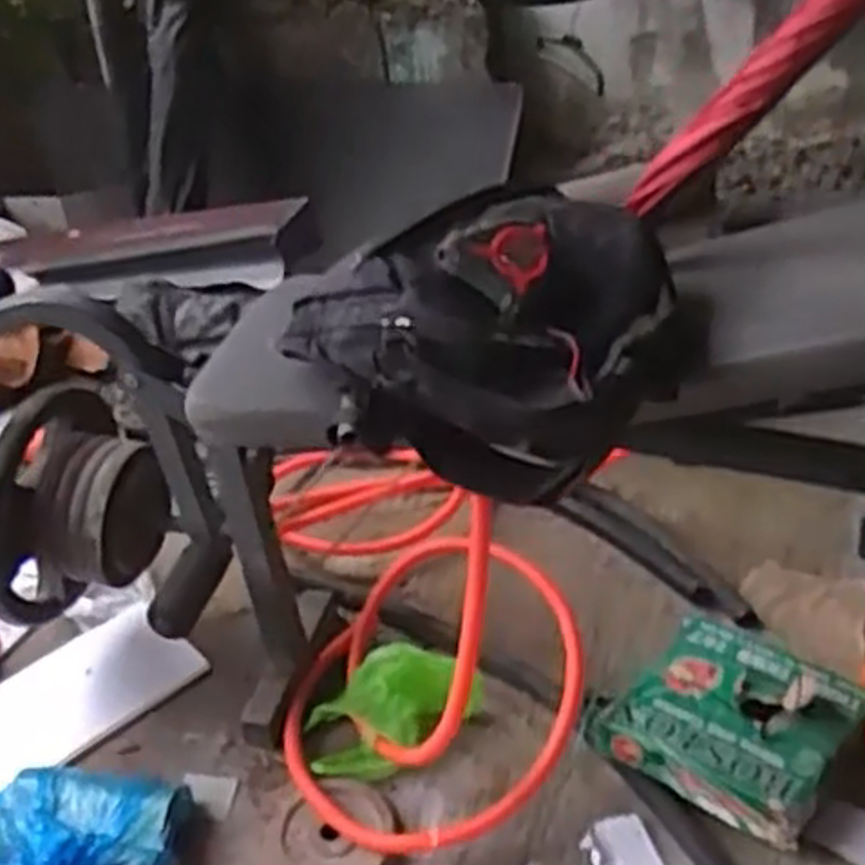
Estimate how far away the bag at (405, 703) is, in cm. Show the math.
Endpoints: (325, 778), (475, 671)
Actual size ≈ 24.3 cm
Size in pixels = sqrt((475 - 325)^2 + (778 - 671)^2) = 184 px
Focal length ≈ 1140 px
Depth = focal length * actual size / size in pixels = 1140 * 24.3 / 184 = 150.6 cm
